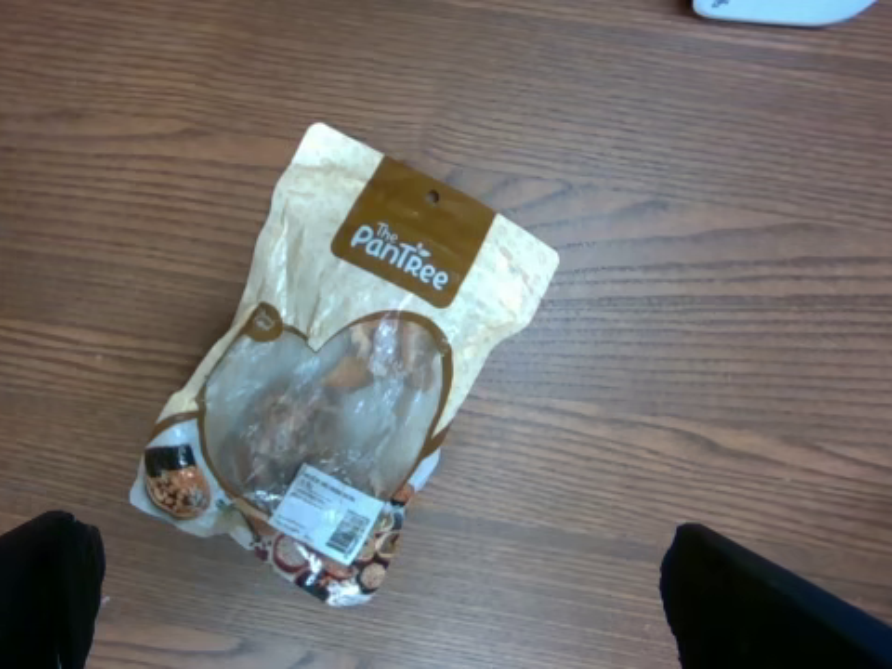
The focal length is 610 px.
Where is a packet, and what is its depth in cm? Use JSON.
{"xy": [400, 277], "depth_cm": 30.6}
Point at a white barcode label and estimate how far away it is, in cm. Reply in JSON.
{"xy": [326, 513], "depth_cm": 30.8}
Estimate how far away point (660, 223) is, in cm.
33.4
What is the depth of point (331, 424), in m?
0.312
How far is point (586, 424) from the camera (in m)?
0.337
